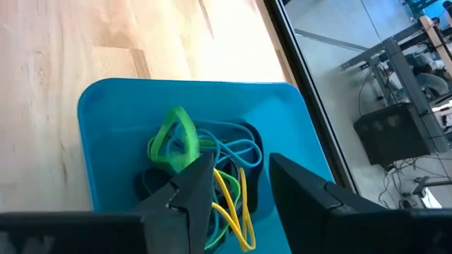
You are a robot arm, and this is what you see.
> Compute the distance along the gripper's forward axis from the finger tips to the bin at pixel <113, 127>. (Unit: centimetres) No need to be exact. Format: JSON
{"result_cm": 6}
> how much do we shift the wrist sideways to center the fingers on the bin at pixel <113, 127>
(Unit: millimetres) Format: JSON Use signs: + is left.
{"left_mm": 92}
